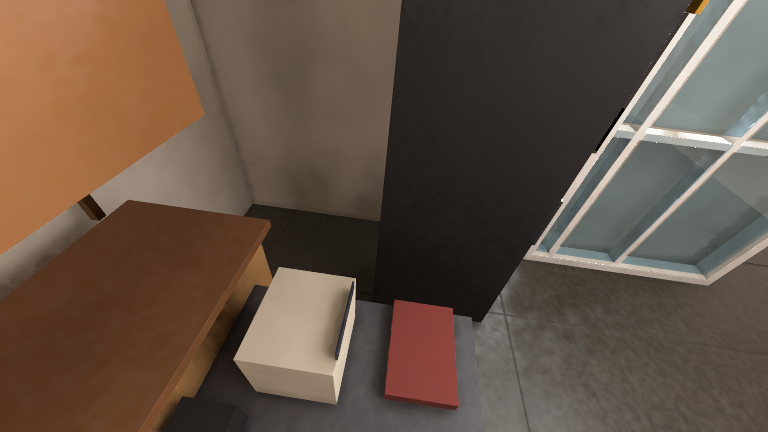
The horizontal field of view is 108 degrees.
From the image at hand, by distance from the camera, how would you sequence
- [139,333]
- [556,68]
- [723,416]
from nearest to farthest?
1. [139,333]
2. [556,68]
3. [723,416]

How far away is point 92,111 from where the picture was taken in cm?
56.2

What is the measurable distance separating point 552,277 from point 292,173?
2.550 meters

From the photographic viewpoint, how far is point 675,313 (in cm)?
237.2

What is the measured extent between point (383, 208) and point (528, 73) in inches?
33.88

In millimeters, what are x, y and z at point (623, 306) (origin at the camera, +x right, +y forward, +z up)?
(2017, 2381, -762)

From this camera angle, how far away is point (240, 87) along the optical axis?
2135mm

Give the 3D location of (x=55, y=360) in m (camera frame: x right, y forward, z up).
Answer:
(-0.881, 0.758, -0.387)

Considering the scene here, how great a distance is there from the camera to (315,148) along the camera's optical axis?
2412 mm

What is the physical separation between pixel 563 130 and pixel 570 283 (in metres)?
1.926

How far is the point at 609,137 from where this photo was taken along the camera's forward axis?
1.829 meters

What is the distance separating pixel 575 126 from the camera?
1107 mm

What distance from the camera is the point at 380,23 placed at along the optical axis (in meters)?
1.757

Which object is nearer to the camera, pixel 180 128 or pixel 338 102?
pixel 180 128

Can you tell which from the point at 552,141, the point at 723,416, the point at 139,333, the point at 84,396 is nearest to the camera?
the point at 84,396

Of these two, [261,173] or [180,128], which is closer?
[180,128]

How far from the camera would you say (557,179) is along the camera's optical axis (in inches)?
50.06

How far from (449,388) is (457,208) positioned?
0.807 meters

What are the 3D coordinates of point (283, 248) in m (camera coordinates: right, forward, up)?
(-0.904, 2.543, -0.292)

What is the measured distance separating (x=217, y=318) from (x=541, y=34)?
1.470 meters

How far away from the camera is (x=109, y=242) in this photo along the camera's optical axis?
3.456 ft

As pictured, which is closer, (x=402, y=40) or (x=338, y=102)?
(x=402, y=40)

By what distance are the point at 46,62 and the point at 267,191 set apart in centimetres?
239.6
